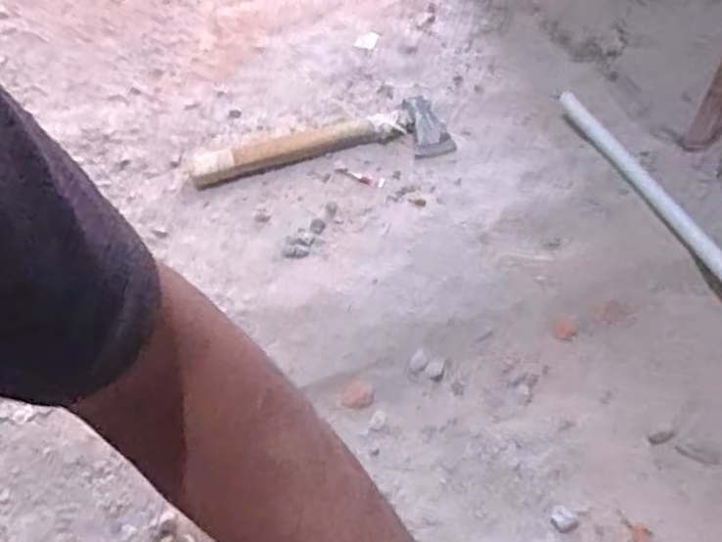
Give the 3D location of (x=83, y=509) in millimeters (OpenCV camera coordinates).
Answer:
(-228, 196, 610)

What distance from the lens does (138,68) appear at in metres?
0.994

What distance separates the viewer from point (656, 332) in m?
0.727

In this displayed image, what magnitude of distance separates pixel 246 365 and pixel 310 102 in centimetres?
67.0

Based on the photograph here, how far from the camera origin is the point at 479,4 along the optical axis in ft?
3.502

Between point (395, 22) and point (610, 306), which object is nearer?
point (610, 306)

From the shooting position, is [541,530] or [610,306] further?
[610,306]

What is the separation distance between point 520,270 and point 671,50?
0.981 ft

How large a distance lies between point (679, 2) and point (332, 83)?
16.59 inches

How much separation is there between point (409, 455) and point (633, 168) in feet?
1.366

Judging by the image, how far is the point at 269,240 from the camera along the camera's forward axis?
2.530 feet

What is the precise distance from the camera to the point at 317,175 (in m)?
0.845

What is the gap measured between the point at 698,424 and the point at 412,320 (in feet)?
0.901

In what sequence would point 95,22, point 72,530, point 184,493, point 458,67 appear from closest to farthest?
point 184,493 → point 72,530 → point 458,67 → point 95,22

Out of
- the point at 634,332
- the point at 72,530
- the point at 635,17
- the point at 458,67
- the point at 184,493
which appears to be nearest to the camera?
the point at 184,493

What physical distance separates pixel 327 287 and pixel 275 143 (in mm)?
218

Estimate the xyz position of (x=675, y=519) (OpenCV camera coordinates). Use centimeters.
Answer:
(25.9, 20.5, 61.2)

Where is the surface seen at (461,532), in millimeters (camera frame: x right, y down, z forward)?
(82, 214, 606)

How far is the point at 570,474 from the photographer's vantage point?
0.635 metres

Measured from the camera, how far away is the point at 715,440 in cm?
66.1

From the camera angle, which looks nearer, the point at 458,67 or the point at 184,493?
the point at 184,493

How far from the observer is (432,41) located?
1.018m

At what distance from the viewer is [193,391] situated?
11.93 inches
